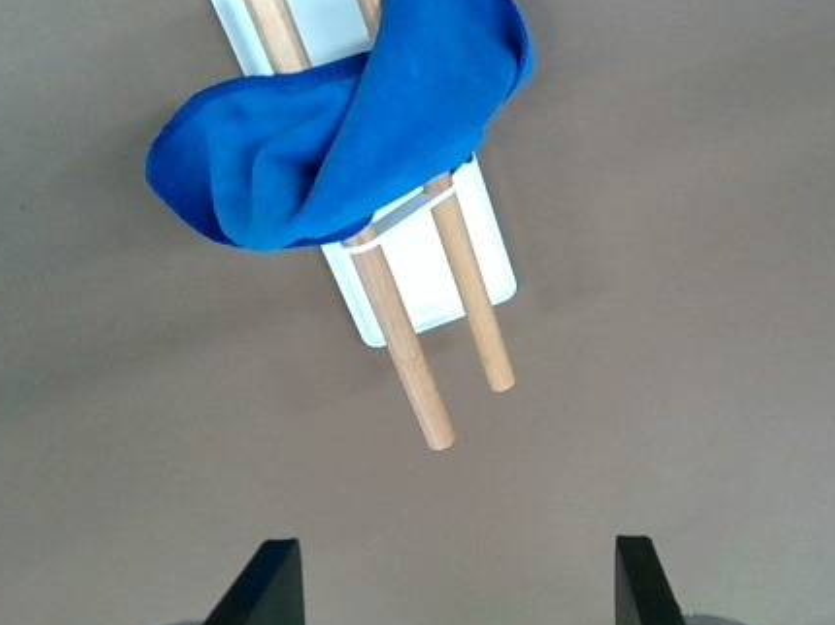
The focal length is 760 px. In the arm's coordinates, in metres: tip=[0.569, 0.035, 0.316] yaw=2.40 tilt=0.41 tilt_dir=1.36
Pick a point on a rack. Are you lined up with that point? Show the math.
Rack: pixel (461, 247)
Spot straight below the gripper: (387, 245)
Gap right in the image ≈ 0.038 m
Gap up in the image ≈ -0.016 m
Image right, in the arm's axes = (cos(yaw), sin(yaw)) = (cos(2.40), sin(2.40)) = (-0.737, 0.675)
Image up, in the arm's axes = (-sin(yaw), cos(yaw)) = (-0.675, -0.737)
Move = gap right × image right + gap up × image up = 0.038 × (-0.737, 0.675) + (-0.016) × (-0.675, -0.737) = (-0.017, 0.037) m
New position = tip + move = (0.569, 0.035) + (-0.017, 0.037) = (0.552, 0.072) m
Length of the move = √((-0.017)² + 0.037²) = 0.041 m
Lined up (within 0.02 m)? 0.041 ≥ 0.02, so no
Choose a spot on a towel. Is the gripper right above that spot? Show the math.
Towel: pixel (344, 131)
Spot straight below the gripper: (387, 245)
Gap right in the image ≈ -0.013 m
Gap up in the image ≈ 0.061 m
Image right, in the arm's axes = (cos(yaw), sin(yaw)) = (cos(2.40), sin(2.40)) = (-0.737, 0.675)
Image up, in the arm's axes = (-sin(yaw), cos(yaw)) = (-0.675, -0.737)
Move = gap right × image right + gap up × image up = -0.013 × (-0.737, 0.675) + 0.061 × (-0.675, -0.737) = (-0.032, -0.054) m
New position = tip + move = (0.569, 0.035) + (-0.032, -0.054) = (0.537, -0.019) m
Length of the move = √((-0.032)² + (-0.054)²) = 0.063 m
Lined up (within 0.02 m)? 0.063 ≥ 0.02, so no
